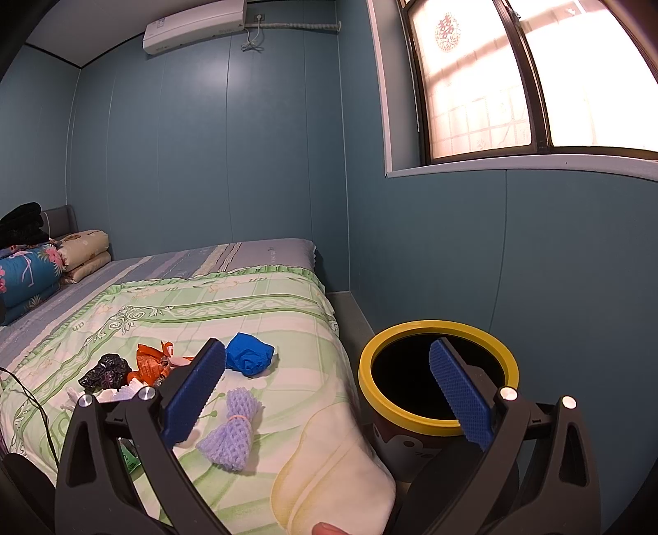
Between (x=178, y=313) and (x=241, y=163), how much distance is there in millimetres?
1351

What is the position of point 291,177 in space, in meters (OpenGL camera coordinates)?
(-0.264, 0.646, -1.729)

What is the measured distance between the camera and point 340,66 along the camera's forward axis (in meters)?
1.494

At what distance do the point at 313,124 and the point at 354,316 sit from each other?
138.9cm

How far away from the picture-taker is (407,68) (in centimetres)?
87.1

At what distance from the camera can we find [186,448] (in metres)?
0.235

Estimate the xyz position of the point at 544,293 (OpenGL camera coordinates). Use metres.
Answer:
(0.362, -0.044, -0.307)

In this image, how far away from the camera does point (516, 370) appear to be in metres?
0.298

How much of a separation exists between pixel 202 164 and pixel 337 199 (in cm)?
105.5

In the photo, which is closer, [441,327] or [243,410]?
[243,410]

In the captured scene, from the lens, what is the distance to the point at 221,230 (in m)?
1.770

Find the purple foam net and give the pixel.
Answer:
(230,436)

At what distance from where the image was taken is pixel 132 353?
0.446 metres

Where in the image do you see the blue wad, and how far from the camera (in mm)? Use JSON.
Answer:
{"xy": [249, 358], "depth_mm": 392}

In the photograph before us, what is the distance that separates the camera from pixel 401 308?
38.80 inches

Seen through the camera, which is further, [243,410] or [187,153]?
[187,153]

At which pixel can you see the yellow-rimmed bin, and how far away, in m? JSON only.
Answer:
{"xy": [404, 377], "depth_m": 0.475}

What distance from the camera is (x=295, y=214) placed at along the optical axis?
1.808 m

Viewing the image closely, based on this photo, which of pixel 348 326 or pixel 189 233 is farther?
pixel 189 233

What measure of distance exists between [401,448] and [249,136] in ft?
6.273
